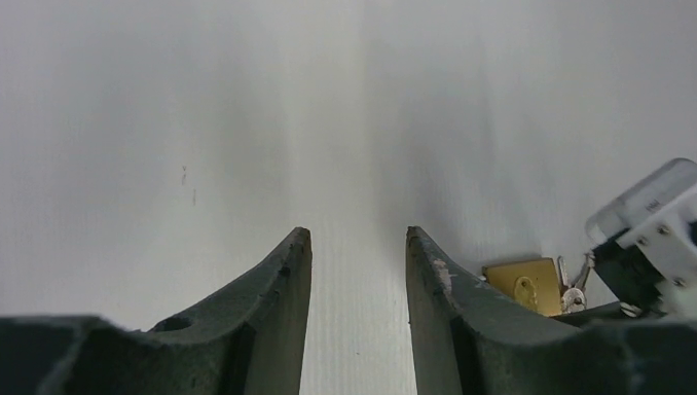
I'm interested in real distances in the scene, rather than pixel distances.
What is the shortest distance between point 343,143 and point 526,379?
0.270 metres

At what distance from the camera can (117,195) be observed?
30.2 cm

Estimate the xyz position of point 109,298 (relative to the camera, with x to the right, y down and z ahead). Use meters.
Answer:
(-0.160, 0.068, 0.304)

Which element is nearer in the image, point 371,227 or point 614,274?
point 614,274

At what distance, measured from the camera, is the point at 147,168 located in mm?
302

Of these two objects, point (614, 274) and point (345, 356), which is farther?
point (345, 356)

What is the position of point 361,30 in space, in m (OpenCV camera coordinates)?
(0.009, -0.118, 0.308)

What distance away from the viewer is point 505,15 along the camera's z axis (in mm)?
314

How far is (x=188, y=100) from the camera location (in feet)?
0.992

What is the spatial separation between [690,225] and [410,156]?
0.194 m

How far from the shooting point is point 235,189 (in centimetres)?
30.7

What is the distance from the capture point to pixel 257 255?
30.8 cm

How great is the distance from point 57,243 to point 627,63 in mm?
424

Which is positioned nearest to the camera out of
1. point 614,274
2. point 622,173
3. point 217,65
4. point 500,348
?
point 500,348

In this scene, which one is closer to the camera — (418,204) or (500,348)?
(500,348)

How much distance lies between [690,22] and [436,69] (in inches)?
7.99

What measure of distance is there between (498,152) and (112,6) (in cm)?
28.4

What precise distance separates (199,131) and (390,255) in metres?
0.157

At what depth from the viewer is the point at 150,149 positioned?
302mm

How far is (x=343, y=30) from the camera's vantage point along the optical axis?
30.7 cm

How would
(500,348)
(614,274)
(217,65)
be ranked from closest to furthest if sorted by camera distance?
(500,348), (614,274), (217,65)

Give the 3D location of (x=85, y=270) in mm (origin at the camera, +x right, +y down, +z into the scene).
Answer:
(-175, 48, 303)

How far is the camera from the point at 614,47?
0.319m
